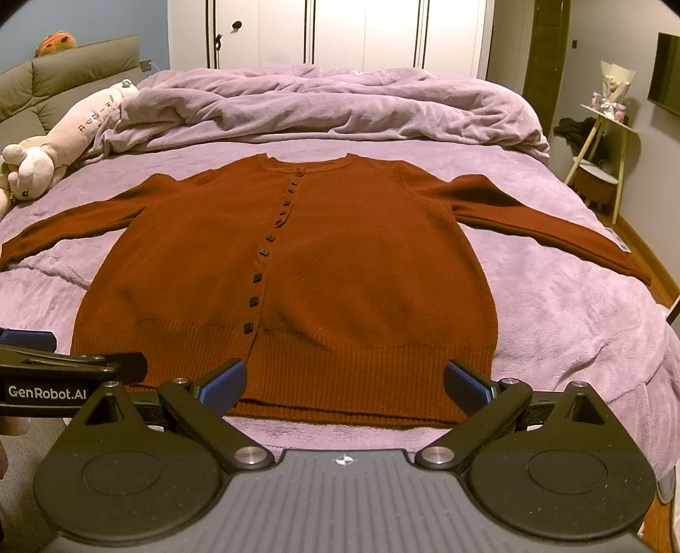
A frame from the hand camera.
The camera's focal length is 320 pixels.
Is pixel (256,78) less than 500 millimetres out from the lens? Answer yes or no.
No.
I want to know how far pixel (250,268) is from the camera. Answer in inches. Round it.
13 inches.
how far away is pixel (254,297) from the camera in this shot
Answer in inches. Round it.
11 inches.
